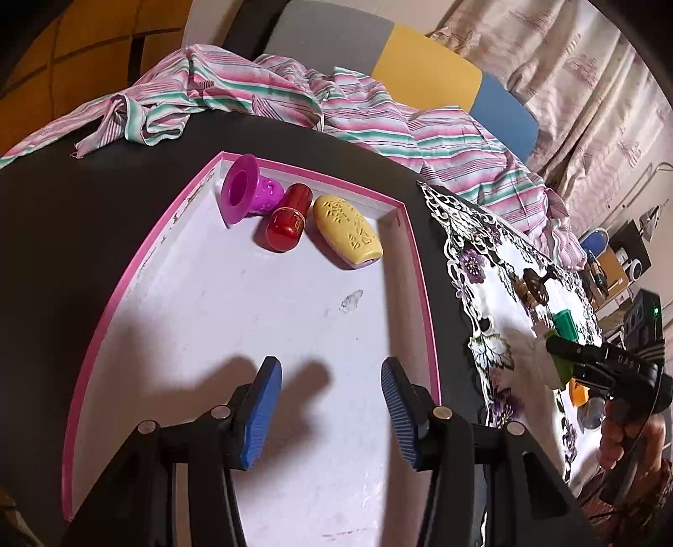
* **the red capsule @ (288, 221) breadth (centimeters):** 2.6
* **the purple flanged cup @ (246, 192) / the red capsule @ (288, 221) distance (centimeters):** 3.8
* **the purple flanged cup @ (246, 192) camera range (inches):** 6.6
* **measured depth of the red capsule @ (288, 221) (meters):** 0.175
